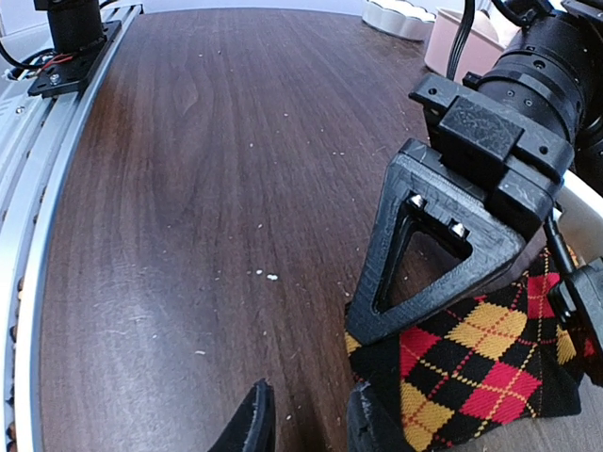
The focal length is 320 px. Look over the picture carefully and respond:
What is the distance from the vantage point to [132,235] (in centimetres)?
15.7

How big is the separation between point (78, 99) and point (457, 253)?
1.051 feet

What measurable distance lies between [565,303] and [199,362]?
15.6cm

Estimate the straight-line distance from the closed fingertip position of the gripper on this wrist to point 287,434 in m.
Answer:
0.039

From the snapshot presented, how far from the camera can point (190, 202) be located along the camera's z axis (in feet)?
0.581

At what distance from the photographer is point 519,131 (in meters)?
0.086

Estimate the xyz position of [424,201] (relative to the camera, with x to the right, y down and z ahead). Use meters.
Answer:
(0.048, -0.009, 0.123)

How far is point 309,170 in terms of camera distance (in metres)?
0.208

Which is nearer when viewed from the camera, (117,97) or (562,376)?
(562,376)

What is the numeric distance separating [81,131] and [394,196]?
0.769ft

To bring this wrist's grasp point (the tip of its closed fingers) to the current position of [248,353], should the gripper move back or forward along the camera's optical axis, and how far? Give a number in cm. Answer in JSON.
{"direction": "forward", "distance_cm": 4.0}

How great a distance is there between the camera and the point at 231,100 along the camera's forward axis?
0.247 m

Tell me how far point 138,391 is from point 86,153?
0.553 feet

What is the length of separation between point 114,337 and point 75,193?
0.102 metres

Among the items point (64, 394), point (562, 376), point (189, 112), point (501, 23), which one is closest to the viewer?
point (64, 394)

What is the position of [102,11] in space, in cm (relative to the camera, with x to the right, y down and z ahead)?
(-35.8, -37.3, 39.4)

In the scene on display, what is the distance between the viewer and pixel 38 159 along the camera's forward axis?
0.578 ft

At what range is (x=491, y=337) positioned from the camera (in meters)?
0.145

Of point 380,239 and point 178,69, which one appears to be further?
point 178,69

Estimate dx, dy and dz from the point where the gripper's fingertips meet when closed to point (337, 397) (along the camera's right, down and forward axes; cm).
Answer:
(1.2, 2.1, 3.3)

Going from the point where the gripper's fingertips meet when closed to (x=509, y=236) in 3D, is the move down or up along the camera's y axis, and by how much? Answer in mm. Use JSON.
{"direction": "up", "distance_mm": 50}

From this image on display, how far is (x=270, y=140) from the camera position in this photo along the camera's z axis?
22.1cm

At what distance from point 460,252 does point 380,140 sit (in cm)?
13.8

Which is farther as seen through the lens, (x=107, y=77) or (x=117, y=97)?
(x=107, y=77)

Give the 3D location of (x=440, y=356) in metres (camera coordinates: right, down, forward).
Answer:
(0.065, 0.064, 0.136)

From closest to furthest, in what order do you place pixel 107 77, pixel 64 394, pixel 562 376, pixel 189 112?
pixel 64 394, pixel 562 376, pixel 189 112, pixel 107 77

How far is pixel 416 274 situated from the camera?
171 millimetres
